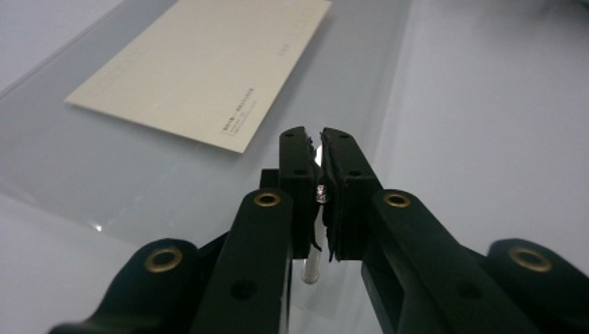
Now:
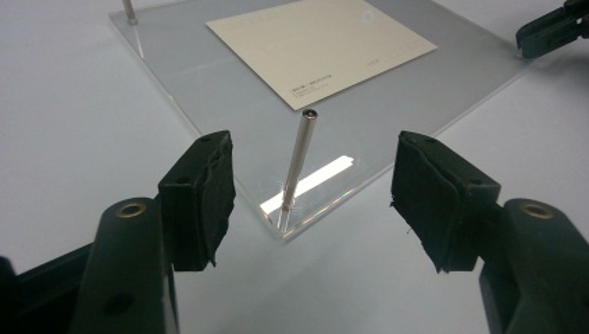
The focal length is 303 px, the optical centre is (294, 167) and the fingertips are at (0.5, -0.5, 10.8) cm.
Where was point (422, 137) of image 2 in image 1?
[68, 328]
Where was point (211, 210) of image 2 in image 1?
out of view
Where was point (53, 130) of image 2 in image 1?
out of view
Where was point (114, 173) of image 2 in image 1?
out of view
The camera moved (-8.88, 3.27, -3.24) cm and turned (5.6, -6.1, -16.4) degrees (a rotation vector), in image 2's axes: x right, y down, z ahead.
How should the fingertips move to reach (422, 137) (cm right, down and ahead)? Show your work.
Same point in image 1: (68, 328)
Lens distortion: small
Without the rotation = (68, 328) rotated by (-5.6, 6.1, 16.4) degrees = (68, 288)
Shift in x = 68 - 422 = -354 px
Pixels from centre = 68 - 294 = -226 px
Depth = (focal length · move right - pixels from centre · move ahead) / shift = (303 · (-8.88) - (-226) · (-3.24)) / (-354) = (-2690.64 - 732.24) / (-354) = -3422.88 / (-354) = 9.7 cm
Right of the camera = (x - centre x) · depth / focal length = (422 - 294) · 9.7 / 303 = 4.1 cm
Down from the camera = (y - centre y) · depth / focal length = (137 - 167) · 9.7 / 303 = -1.0 cm
From the fingertips = (right, down, depth) - fingertips = (4.1, -1.0, 9.7) - (0.5, -0.5, 10.8) = (3.6, -0.5, -1.1) cm
Between the fingers? maybe
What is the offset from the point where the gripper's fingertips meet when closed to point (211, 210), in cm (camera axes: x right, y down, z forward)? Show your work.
Same point in image 1: out of view, so can't triangulate
Depth by eye ≈ 8.3 cm
Right of the camera = (x - centre x) · depth / focal length = (211 - 294) · 8.3 / 303 = -2.3 cm
Down from the camera = (y - centre y) · depth / focal length = (210 - 167) · 8.3 / 303 = 1.2 cm
From the fingertips = (right, down, depth) - fingertips = (-2.3, 1.2, 8.3) - (0.5, -0.5, 10.8) = (-2.8, 1.7, -2.5) cm
Between the fingers? maybe
